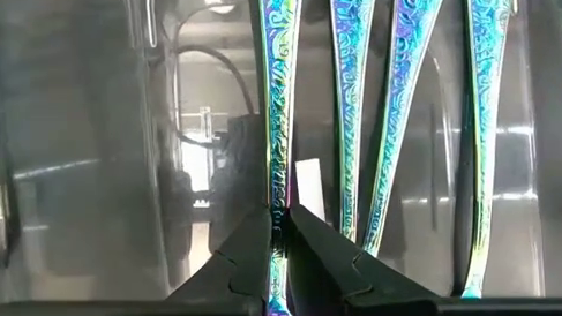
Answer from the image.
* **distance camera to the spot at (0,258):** 14.2 centimeters
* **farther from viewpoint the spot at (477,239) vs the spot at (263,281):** The spot at (477,239)
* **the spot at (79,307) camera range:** 3.3 centimeters
